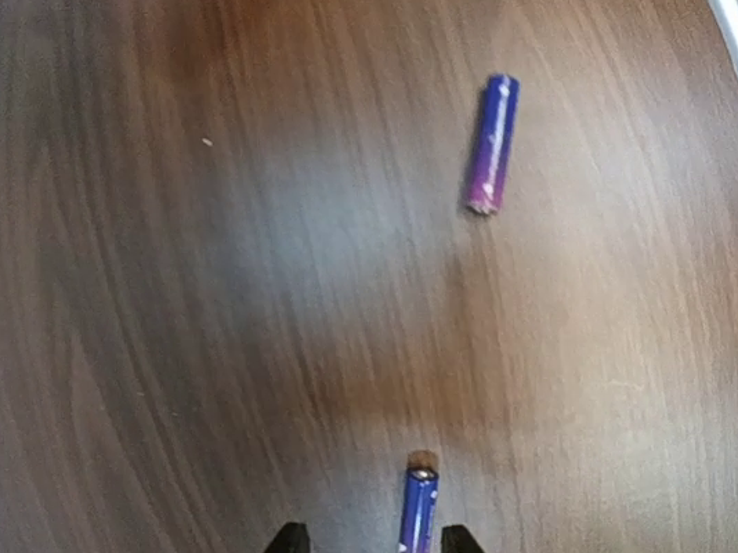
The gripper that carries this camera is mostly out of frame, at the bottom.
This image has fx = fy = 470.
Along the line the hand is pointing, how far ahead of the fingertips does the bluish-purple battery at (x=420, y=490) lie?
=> approximately 3.8 cm
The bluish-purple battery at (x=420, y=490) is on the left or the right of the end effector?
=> right
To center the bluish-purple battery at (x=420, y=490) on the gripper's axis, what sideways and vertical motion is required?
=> 1.4 cm to the right / 2.3 cm down
